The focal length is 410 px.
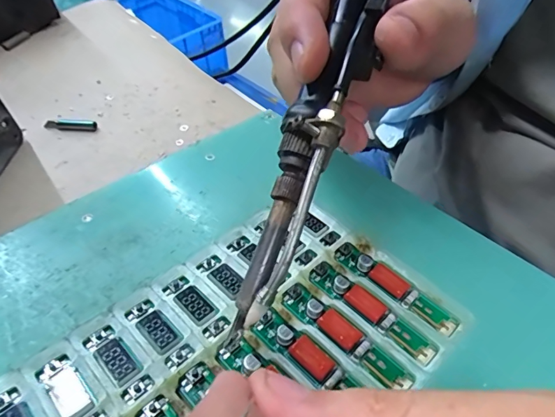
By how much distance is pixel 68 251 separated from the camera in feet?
0.576

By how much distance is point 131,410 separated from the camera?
5.24 inches

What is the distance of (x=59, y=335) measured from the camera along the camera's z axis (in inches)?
5.87

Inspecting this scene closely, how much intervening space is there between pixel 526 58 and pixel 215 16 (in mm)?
1179

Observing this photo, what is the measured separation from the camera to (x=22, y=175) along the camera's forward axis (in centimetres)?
27.1

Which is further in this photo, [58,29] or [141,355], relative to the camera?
[58,29]

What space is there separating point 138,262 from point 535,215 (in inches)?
7.99

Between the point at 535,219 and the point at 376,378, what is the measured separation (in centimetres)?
13.8

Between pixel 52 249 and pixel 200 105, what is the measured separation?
0.539ft

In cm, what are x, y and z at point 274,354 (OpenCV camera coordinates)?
(-0.1, 5.3, 15.0)

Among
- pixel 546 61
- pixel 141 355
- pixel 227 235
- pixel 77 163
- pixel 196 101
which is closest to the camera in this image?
pixel 141 355

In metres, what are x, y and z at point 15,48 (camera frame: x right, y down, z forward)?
(-0.243, -0.148, 0.384)

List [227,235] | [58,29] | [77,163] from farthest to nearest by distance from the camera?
[58,29]
[77,163]
[227,235]

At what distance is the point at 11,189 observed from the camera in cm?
26.3

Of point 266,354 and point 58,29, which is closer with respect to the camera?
point 266,354

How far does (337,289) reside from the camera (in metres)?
0.174

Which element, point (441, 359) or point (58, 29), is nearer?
point (441, 359)

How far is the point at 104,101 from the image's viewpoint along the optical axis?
31.5cm

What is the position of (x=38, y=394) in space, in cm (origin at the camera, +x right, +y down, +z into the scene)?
(-7.8, 6.1, 13.6)

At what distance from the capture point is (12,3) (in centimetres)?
38.1

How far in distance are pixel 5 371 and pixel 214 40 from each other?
1.245 meters

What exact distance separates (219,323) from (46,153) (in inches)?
7.60

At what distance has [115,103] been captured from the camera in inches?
12.33
